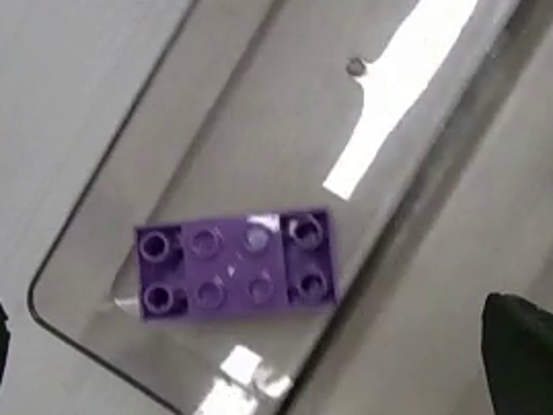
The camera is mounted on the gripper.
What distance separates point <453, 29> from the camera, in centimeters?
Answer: About 26.5 centimeters.
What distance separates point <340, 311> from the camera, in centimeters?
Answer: About 26.6 centimeters.
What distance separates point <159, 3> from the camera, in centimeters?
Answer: About 28.1 centimeters.
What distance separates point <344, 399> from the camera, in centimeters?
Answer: About 26.4 centimeters.
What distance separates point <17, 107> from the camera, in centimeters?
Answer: About 28.6 centimeters.
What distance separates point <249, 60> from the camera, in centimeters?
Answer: About 27.5 centimeters.
